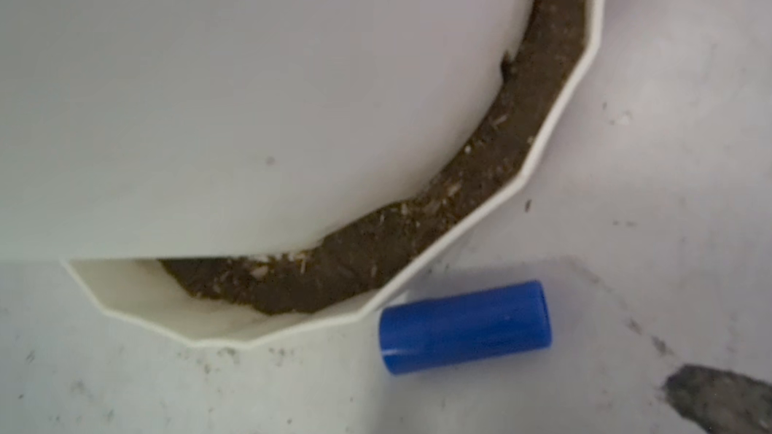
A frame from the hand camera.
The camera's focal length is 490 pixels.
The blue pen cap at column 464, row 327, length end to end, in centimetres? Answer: 3.5 centimetres.
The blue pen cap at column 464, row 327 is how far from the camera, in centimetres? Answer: 9.8 centimetres.
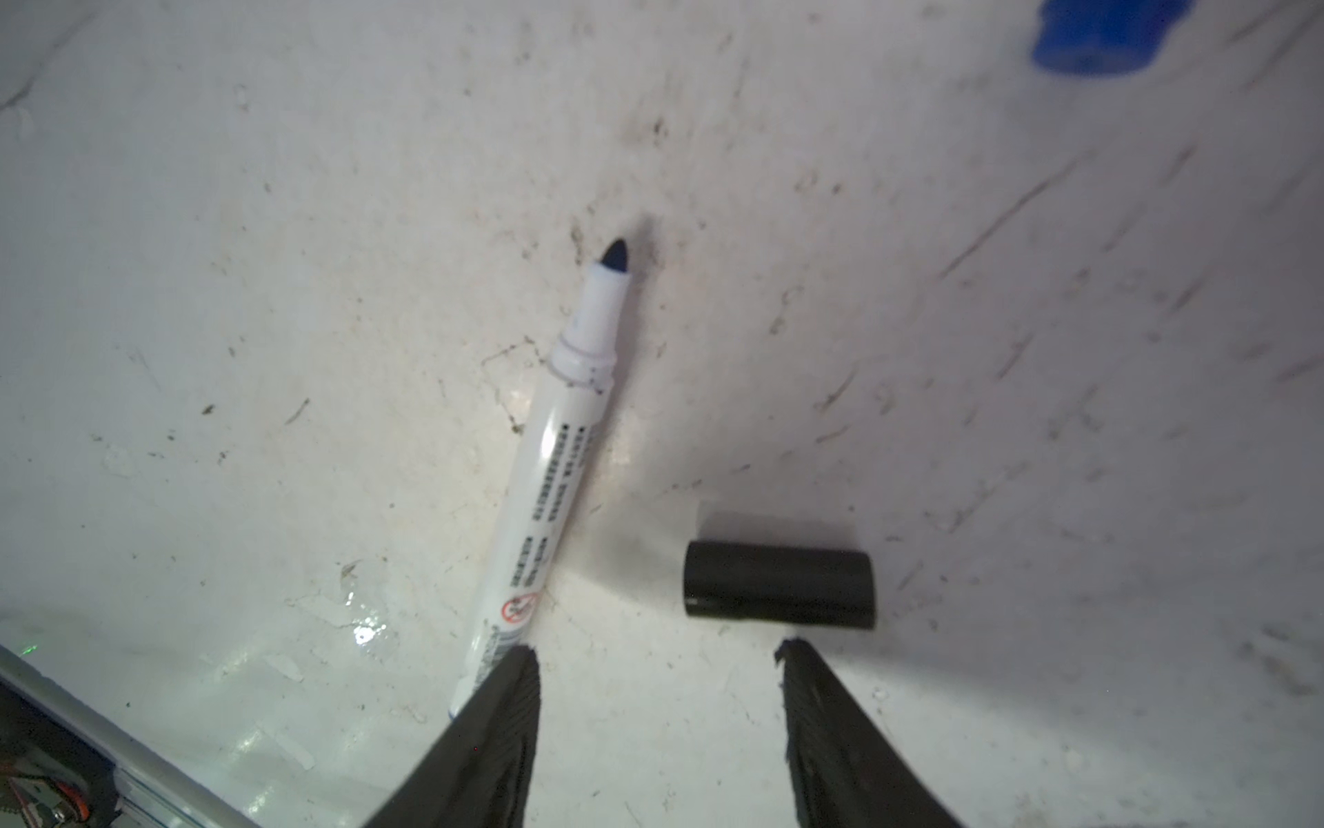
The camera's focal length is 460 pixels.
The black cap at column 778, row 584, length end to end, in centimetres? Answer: 3.5 centimetres.
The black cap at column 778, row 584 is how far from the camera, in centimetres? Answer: 8.8 centimetres.
